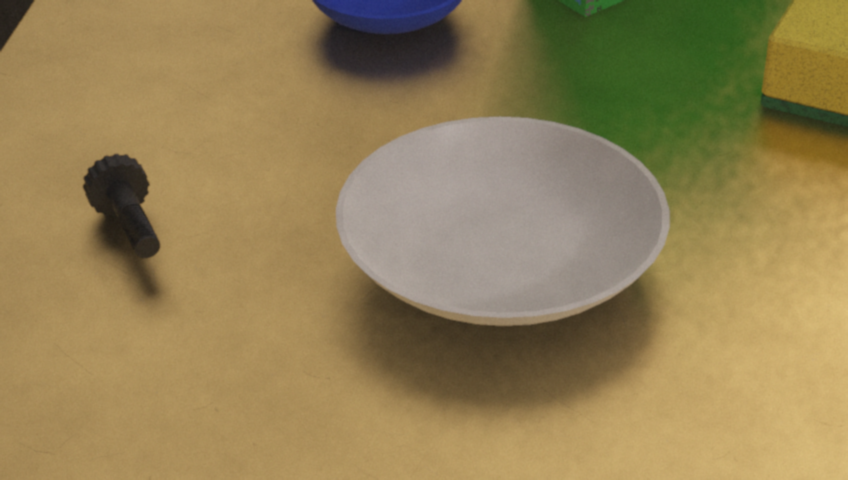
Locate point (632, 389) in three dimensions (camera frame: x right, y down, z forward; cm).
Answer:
(8.4, 6.0, 66.8)

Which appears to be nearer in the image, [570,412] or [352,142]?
[570,412]

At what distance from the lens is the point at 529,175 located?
766mm

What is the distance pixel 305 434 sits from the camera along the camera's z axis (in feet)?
2.135

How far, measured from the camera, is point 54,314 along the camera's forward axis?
71.0 cm

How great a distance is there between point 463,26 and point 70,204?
242 millimetres

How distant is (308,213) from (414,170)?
5.3 centimetres

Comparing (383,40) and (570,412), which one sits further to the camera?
(383,40)

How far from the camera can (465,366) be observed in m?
0.681

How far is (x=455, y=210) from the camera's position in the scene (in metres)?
0.758

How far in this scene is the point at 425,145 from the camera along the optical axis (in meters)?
0.764

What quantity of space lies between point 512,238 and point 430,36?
0.605ft

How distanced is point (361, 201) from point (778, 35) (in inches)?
8.90

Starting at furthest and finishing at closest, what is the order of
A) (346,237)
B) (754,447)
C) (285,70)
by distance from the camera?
(285,70), (346,237), (754,447)

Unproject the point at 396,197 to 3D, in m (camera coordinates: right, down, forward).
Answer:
(-0.012, -0.019, 0.750)

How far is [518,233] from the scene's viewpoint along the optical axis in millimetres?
743

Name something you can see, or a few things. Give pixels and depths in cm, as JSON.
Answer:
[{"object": "bolt", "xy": [123, 199], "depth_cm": 74.1}]

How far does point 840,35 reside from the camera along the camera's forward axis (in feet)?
2.637
